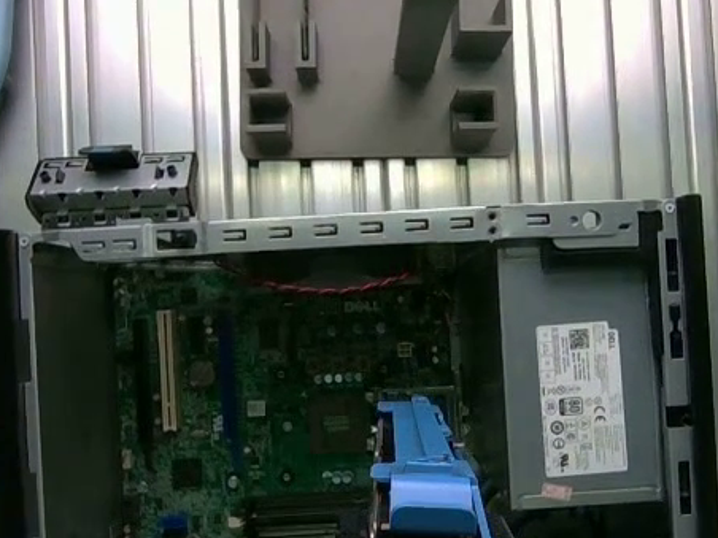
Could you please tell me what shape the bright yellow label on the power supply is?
The label is white rather than yellow, and it is roughly rectangular.
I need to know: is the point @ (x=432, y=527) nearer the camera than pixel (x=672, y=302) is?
Yes.
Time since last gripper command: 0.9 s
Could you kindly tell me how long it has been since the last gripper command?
0.9 s
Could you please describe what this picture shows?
An open desktop computer case with a green circuit board and a power supply inside sits on a ribbed silver surface, with a blue gripper-like part reaching in from the bottom.
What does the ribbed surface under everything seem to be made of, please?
Shiny metal
